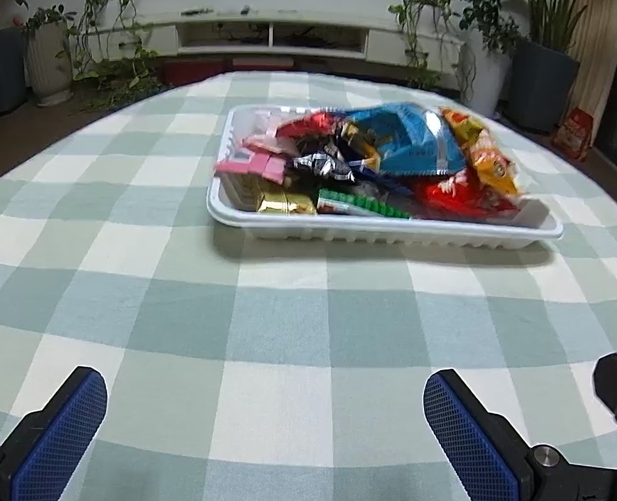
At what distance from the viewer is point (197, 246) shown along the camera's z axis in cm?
26.2

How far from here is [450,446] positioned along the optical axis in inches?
3.56

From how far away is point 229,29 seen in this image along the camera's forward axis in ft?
6.468

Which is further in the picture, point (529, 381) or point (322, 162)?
point (322, 162)

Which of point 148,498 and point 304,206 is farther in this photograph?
point 304,206

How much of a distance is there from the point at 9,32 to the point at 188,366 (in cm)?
253.7

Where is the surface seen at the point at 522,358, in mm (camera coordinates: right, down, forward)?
(140, 67, 217)

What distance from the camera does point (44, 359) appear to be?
6.88 inches

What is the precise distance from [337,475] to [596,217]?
0.435 m

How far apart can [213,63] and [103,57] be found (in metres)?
0.654

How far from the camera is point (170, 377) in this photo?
18.3cm

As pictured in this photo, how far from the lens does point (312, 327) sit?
22.0cm

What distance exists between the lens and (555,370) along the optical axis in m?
0.211

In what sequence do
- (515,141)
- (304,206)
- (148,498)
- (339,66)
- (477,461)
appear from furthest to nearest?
1. (339,66)
2. (515,141)
3. (304,206)
4. (148,498)
5. (477,461)

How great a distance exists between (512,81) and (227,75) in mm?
2085

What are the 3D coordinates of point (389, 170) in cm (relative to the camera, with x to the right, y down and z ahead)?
(6.4, -6.2, 29.3)

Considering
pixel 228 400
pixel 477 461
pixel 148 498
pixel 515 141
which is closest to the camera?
pixel 477 461

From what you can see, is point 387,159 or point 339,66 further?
point 339,66

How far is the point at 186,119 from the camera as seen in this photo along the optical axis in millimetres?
433

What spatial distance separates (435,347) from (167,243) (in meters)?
0.192

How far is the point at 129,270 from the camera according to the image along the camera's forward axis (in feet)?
0.776

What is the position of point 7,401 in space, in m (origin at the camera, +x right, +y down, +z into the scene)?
(-0.159, 0.081, 0.150)

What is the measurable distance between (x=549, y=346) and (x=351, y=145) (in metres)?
0.227
